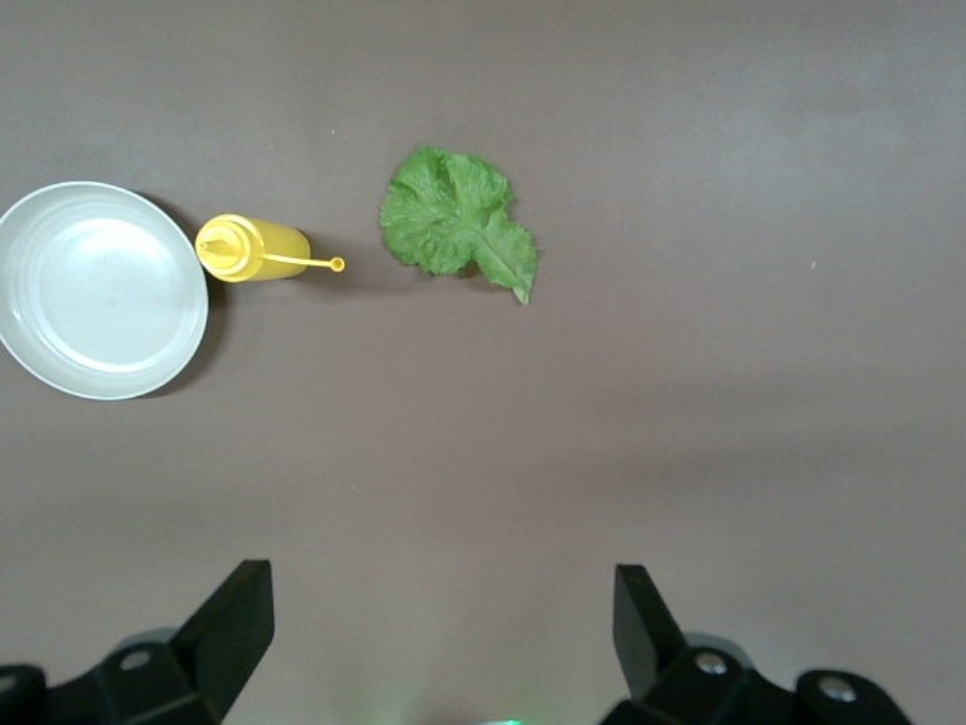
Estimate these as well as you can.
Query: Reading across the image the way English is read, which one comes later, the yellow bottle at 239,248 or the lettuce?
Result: the lettuce
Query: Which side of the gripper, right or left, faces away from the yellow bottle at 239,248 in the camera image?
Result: right
